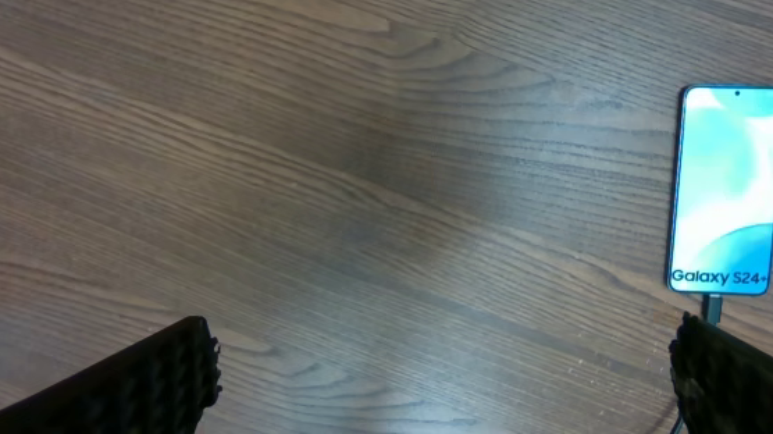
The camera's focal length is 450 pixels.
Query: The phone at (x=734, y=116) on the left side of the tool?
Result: No
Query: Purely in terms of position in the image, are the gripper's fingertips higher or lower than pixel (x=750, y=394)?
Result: The gripper's fingertips are higher in the image.
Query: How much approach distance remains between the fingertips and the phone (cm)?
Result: The gripper's remaining advance to be level with the phone is 24.7 centimeters.
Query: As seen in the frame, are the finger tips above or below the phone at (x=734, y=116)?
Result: In the frame, the finger tips are below the phone at (x=734, y=116).
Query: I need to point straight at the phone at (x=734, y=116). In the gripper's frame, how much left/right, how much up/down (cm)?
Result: The alignment correction needed for the phone at (x=734, y=116) in the end effector's frame is 22.2 centimeters to the right and 2.7 centimeters down.
